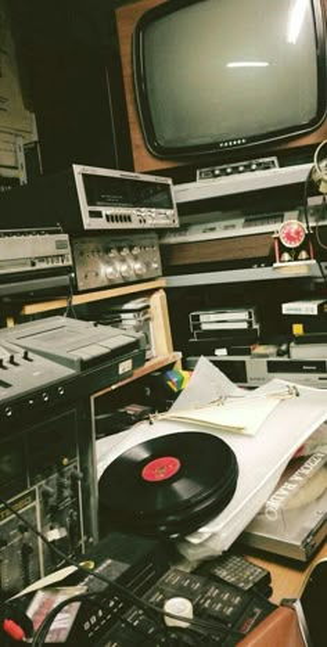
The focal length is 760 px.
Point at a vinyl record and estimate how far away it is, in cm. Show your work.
Pixel: (169, 484)
Endpoints: (101, 503), (236, 464)
Size in pixels = √((236 − 101)² + (503 − 464)²) = 141 px
Real size ≈ 31.4 cm
Depth = focal length × real size / size in pixels = 760 × 31.4 / 141 = 169.2 cm
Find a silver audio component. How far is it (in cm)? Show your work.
Pixel: (115, 259)
Endpoints: (75, 263), (160, 255)
Size in pixels = √((160 − 75)² + (263 − 255)²) = 85 px
Real size ≈ 26.8 cm
Depth = focal length × real size / size in pixels = 760 × 26.8 / 85 = 239.6 cm
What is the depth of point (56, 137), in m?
2.94
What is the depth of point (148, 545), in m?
1.60
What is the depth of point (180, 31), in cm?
261.7
